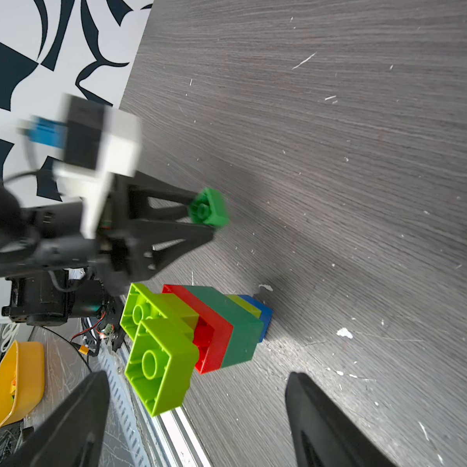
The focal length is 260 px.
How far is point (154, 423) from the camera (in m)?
0.35
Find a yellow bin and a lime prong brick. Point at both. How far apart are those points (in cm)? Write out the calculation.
Yellow bin: at (19, 386), depth ≈ 59.4 cm
Lime prong brick: at (162, 360), depth ≈ 14.3 cm
Difference across the image ≈ 46.8 cm
Depth difference = 59.4 - 14.3 = 45.1 cm
Total distance = sqrt(difference across the image^2 + depth difference^2) = sqrt(46.8^2 + 45.1^2) = 65.0 cm
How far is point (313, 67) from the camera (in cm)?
25.8
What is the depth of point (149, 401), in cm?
14.2
